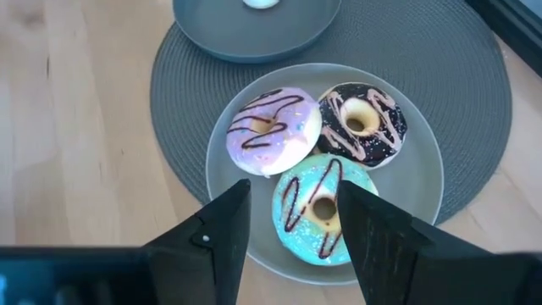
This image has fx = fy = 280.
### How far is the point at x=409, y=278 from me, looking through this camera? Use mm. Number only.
63

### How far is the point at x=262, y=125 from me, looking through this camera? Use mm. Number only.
231

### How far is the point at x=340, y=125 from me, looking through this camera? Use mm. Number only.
231

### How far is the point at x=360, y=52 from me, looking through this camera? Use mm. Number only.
300

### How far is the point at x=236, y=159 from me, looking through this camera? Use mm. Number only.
222

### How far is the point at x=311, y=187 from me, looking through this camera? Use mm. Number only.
207

